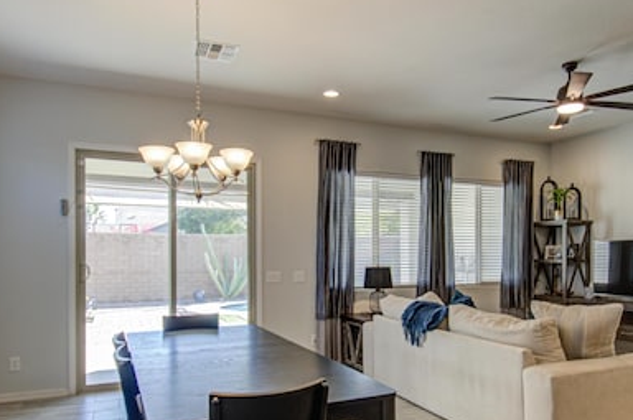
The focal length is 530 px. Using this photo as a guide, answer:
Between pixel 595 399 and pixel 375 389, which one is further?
pixel 595 399

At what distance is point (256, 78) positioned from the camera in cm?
492

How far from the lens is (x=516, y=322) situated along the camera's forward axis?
11.8 feet

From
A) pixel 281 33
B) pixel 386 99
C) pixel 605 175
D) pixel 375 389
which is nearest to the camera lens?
pixel 375 389

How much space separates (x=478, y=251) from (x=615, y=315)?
3.61 m

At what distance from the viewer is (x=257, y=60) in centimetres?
444

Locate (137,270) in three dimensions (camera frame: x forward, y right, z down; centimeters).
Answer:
(545, -177, 61)

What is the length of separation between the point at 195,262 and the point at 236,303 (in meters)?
0.63

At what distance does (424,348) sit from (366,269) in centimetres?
192

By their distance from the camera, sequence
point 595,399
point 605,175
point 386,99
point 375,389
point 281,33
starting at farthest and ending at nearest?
point 605,175, point 386,99, point 281,33, point 595,399, point 375,389

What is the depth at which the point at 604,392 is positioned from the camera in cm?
330

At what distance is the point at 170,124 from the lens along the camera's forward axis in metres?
5.57

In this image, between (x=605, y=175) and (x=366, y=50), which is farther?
(x=605, y=175)

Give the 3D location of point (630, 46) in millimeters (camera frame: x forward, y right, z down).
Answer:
(3926, 2376, -1232)

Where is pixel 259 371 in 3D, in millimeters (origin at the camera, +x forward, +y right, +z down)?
(2737, -284, 826)

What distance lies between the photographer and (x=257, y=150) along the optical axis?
19.4ft

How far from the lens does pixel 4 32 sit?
3.96m

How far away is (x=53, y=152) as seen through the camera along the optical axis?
515 centimetres

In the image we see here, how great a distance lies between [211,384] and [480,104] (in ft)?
14.2

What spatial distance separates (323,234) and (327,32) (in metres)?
2.72

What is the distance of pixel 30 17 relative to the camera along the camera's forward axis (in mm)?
3699

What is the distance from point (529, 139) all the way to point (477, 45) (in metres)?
3.81

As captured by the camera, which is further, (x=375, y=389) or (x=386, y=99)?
(x=386, y=99)
